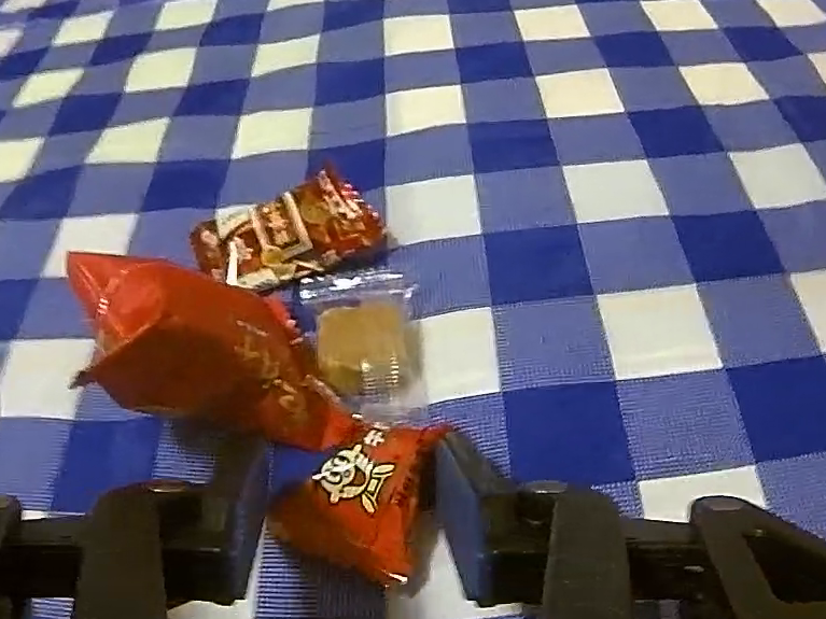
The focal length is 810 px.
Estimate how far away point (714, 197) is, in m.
0.221
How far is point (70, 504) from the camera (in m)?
0.179
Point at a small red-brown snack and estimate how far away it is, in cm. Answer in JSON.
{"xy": [318, 225], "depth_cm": 22.7}
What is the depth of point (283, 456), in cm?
18.2
